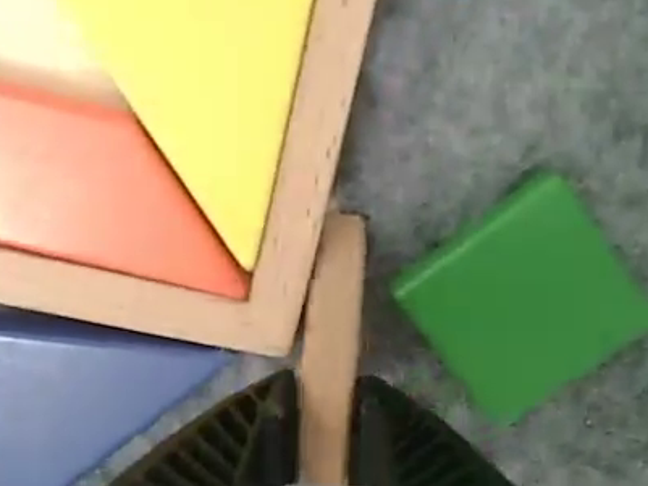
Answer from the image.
- Distance of the point at (265, 251) from camera < 0.065 metres? Return a boolean.
- False
- What's the camera depth reading for the point at (446, 236)?
- ~0.134 metres.
- How far from the camera would you say the point at (480, 370) is?
- ~0.132 metres.
- the point at (380, 94) further than 0.05 metres from cam
Return a boolean.
- True
- Tell me the distance from the viewpoint to the point at (399, 107).
- ~0.128 metres.
- Find out if the point at (86, 255) is farther than 0.06 metres from the camera
Return a boolean.
- True
